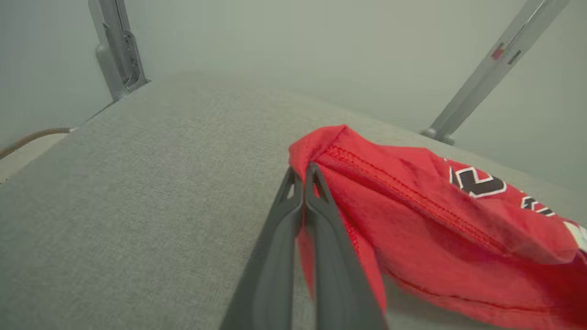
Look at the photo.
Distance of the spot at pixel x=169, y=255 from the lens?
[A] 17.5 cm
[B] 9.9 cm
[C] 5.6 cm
A

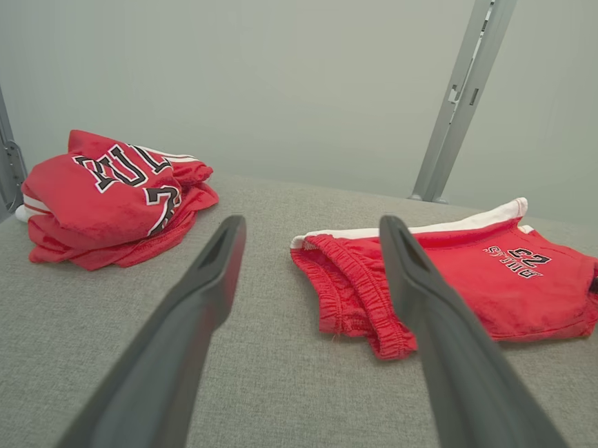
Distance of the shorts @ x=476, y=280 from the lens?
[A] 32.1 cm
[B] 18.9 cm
A

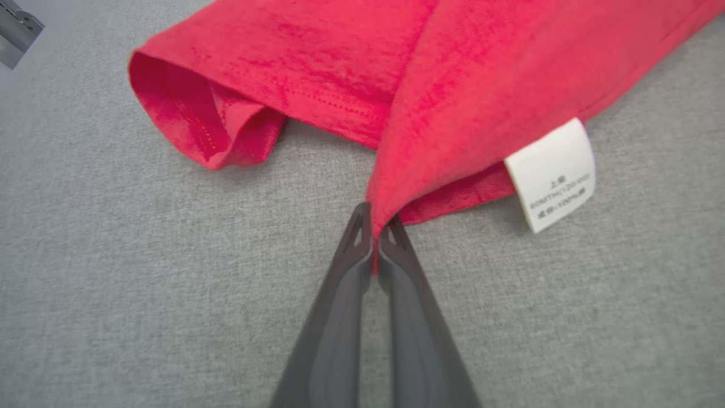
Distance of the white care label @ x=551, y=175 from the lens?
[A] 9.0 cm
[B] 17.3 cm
A

